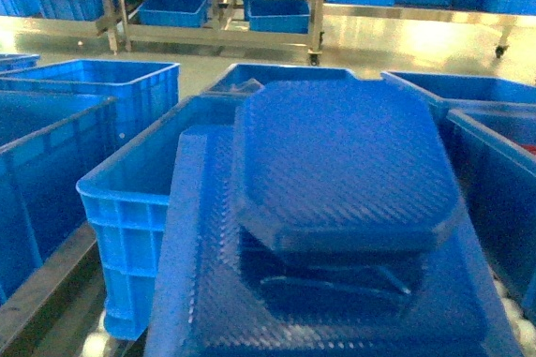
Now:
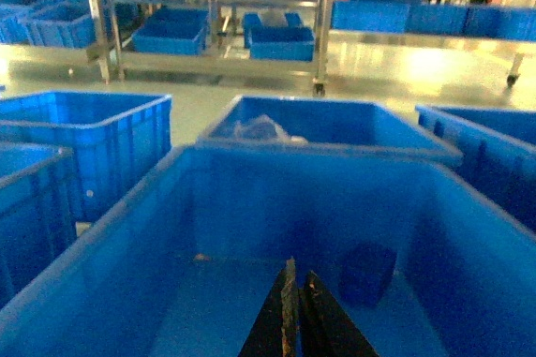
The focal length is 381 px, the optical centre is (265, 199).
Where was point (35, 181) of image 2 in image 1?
[97, 115]
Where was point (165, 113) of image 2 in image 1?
[174, 78]
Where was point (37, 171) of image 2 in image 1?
[97, 109]
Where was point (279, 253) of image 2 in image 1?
hidden
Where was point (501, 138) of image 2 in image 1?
[426, 92]
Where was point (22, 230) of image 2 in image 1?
[91, 146]
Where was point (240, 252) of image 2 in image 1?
hidden
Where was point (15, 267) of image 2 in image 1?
[88, 169]
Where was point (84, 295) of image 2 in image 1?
[145, 161]
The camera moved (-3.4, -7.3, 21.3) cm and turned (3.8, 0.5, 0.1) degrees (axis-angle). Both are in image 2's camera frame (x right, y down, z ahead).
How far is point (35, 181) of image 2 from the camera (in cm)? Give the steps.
Match in image 1: (97, 115)
Lens distortion: small
Corrected for the turn = (97, 115) rotated by (-3.8, -0.5, -0.1) degrees = (95, 141)
Parallax in x = 95 - 35 = 60 px
Pixels from centre = 95 - 265 = -170 px
Depth = (focal length * move right - pixels from centre * move ahead) / parallax = (381 * (-3.4) - (-170) * 21.3) / 60 = (-1295.4 - (-3621)) / 60 = 2325.6 / 60 = 38.8 cm
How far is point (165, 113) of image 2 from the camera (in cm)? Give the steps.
Match in image 1: (174, 78)
Lens distortion: small
Corrected for the turn = (174, 78) rotated by (-3.8, -0.5, -0.1) degrees = (172, 105)
Parallax in y = 105 - 113 = -8 px, too small to triangulate
Depth: about 89.0 cm
